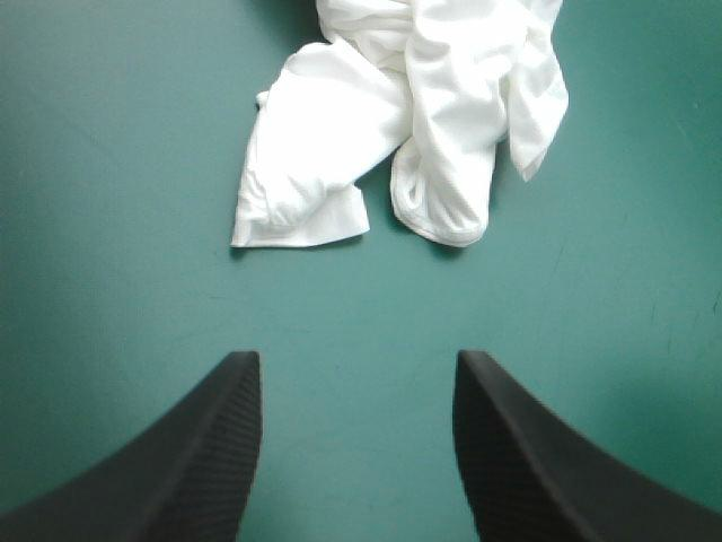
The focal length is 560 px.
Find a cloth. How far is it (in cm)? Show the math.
Location: (437, 78)
Opposite edges: (256, 123), (558, 123)
Span in pixels = 558 − 256 = 302 px
Physical span ≈ 17.4 cm
Depth = focal length × physical span ÷ span in pixels = 560 × 17.4 ÷ 302 = 32.3 cm
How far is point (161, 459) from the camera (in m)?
0.08
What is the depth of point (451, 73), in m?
0.30
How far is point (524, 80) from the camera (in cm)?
31.7
